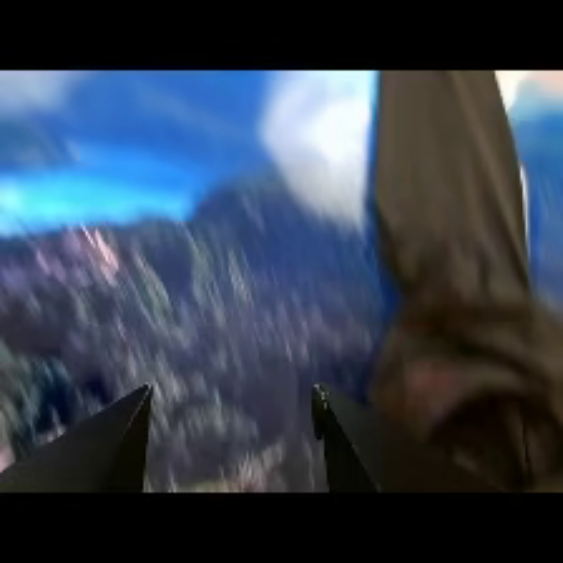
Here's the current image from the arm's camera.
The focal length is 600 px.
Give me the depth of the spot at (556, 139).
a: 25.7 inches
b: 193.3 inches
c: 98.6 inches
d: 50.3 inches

a: 25.7 inches

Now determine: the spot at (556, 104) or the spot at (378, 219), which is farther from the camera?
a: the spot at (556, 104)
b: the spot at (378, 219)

a: the spot at (556, 104)

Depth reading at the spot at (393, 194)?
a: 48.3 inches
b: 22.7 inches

b: 22.7 inches

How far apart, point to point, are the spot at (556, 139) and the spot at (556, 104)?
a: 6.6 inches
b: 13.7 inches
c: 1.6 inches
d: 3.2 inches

c: 1.6 inches

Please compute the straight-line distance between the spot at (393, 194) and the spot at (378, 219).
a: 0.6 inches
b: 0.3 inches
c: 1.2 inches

c: 1.2 inches

